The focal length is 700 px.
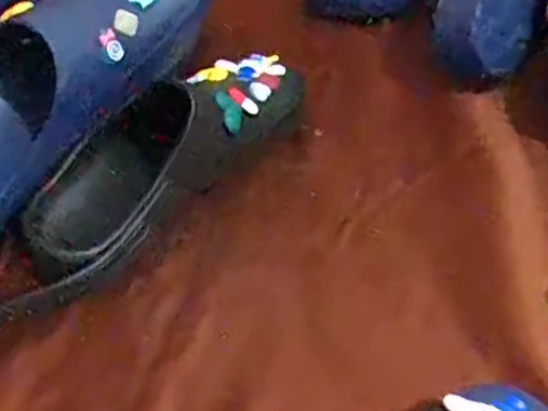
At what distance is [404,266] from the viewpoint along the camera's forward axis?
555mm

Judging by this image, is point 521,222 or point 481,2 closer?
point 521,222

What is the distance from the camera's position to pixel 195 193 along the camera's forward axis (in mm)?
557

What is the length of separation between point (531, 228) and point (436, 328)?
12.7 cm

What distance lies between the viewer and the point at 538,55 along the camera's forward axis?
681 millimetres

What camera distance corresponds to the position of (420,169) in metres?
0.622

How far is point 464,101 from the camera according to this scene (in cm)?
67.5

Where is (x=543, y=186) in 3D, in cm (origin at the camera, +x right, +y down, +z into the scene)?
(20.9, -1.4, 61.4)

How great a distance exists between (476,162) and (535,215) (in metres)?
0.065

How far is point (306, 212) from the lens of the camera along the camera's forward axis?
1.901 ft

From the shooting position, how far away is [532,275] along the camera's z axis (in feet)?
1.819

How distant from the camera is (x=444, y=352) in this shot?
19.83 inches

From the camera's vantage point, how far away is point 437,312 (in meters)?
0.527

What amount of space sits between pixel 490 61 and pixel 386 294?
27.4 centimetres

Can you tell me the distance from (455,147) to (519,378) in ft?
0.720

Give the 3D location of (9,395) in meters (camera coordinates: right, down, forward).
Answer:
(-0.188, 0.135, 0.467)

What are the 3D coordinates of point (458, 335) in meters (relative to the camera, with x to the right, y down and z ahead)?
(0.123, 0.091, 0.513)

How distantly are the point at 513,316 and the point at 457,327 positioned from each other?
41mm

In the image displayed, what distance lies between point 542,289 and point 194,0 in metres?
0.331
